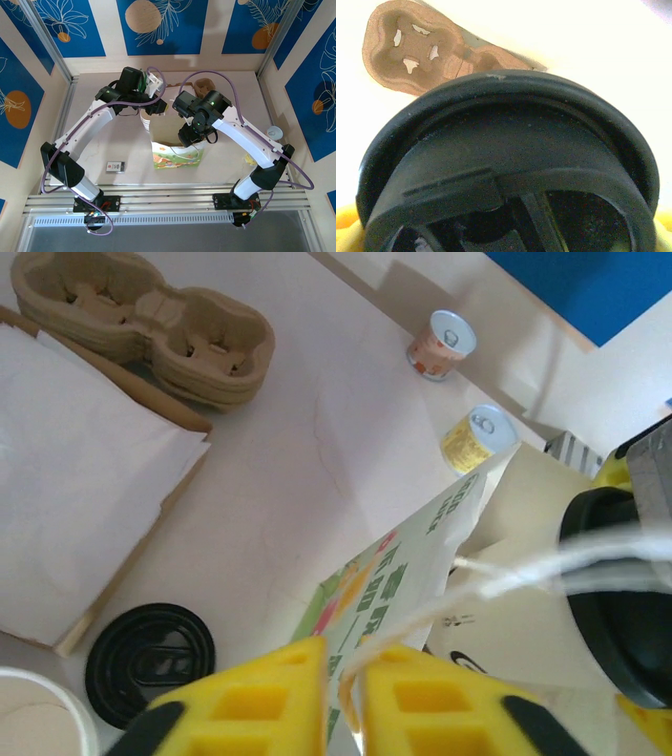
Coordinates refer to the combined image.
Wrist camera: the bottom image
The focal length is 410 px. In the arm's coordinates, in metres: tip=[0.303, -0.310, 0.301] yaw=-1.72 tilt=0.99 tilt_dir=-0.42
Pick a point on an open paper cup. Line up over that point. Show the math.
Open paper cup: at (32, 714)
Going straight down, the gripper lands at: (210, 704)
Error right in the image ≈ -0.112 m
Error up in the image ≈ -0.008 m
Image right, in the arm's axes = (cos(yaw), sin(yaw)) = (cos(-1.72), sin(-1.72)) = (-0.149, -0.989)
Image up, in the arm's axes = (-sin(yaw), cos(yaw)) = (0.989, -0.149)
Move = error right × image right + error up × image up = -0.112 × (-0.149, -0.989) + (-0.008) × (0.989, -0.149) = (0.009, 0.112) m
Target = tip + move = (0.303, -0.310) + (0.009, 0.112) = (0.312, -0.198) m
Distance to move = √(0.009² + 0.112²) = 0.112 m
Lined up before the move (within 0.02 m)? 0.112 ≥ 0.02, so no
